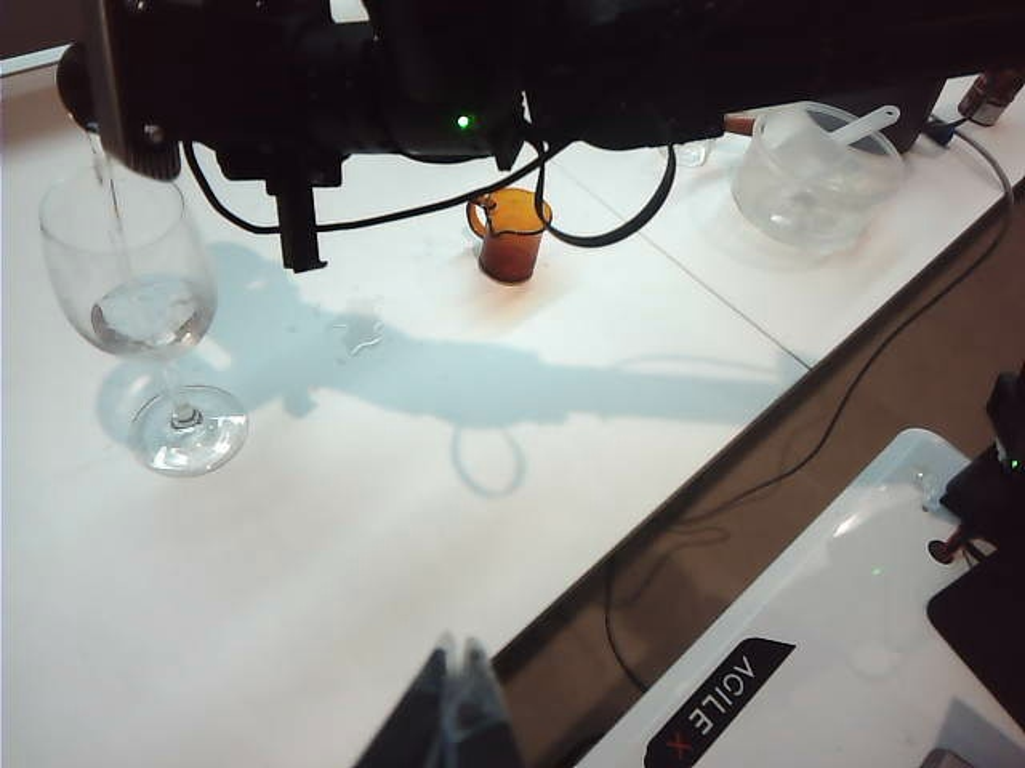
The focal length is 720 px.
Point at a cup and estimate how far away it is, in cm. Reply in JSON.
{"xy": [510, 231], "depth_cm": 60.0}
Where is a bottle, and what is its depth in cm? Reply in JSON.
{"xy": [995, 88], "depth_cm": 90.6}
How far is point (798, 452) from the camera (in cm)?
150.5
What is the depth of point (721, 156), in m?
0.817
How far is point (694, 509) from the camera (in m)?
1.382
